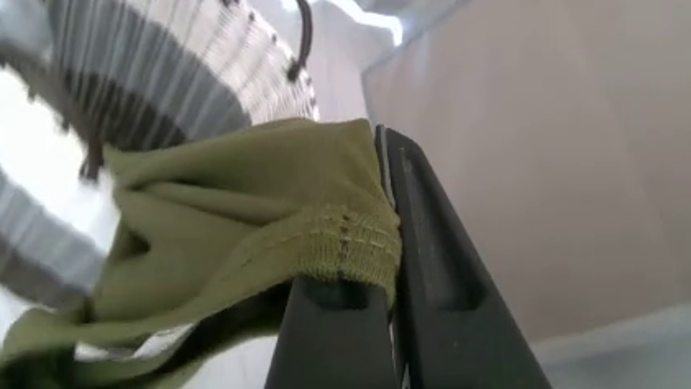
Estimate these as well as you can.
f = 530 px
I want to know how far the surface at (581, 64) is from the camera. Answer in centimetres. 101.2
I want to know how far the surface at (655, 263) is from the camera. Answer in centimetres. 84.8
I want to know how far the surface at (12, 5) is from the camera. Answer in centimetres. 41.2
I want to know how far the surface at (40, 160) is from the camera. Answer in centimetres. 48.2
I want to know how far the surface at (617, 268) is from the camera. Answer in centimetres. 88.8
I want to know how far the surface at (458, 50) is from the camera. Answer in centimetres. 125.2
